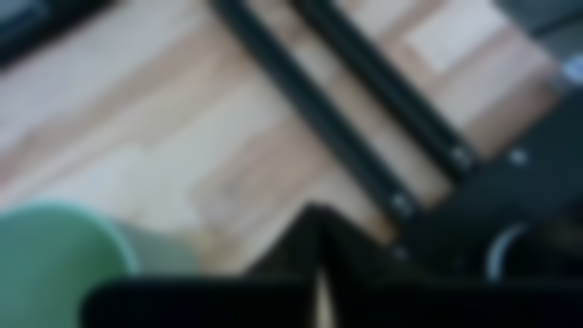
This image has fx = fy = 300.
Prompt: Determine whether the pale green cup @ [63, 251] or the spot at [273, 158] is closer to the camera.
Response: The pale green cup @ [63, 251].

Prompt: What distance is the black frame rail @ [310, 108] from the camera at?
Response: About 8.7 in.

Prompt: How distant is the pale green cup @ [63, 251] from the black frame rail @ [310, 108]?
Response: About 6.7 in.

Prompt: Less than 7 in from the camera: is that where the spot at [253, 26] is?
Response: No.

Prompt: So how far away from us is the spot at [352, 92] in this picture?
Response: About 9.5 in.

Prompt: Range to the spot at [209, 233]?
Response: About 8.6 in.

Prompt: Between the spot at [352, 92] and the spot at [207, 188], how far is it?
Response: About 5.4 in.

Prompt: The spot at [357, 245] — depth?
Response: About 2.8 in.

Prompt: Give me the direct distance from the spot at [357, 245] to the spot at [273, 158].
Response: About 6.5 in.

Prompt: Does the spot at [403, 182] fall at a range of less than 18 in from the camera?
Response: Yes.

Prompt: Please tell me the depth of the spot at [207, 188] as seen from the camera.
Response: About 9.0 in.

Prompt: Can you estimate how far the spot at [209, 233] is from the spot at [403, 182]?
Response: About 5.7 in.

